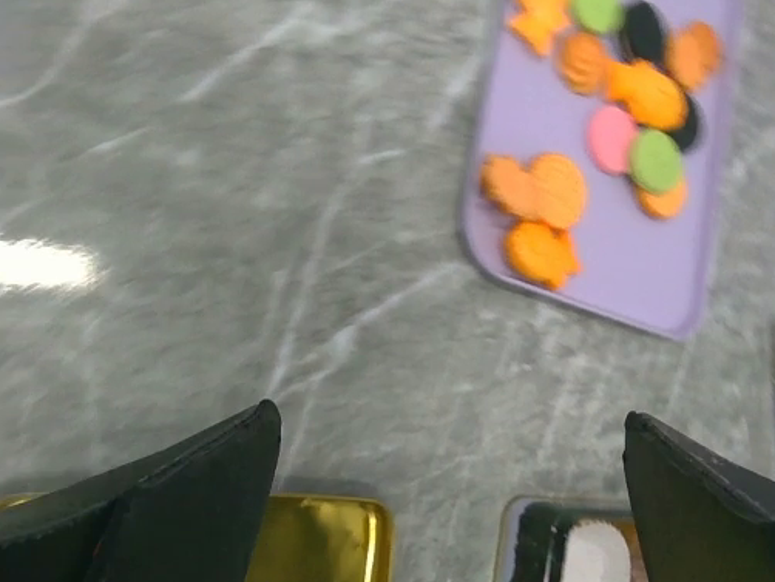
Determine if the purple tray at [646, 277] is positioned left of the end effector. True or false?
False
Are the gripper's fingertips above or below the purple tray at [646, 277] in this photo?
Below
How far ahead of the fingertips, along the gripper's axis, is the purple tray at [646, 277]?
Roughly 238 millimetres
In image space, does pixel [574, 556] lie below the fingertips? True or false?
True
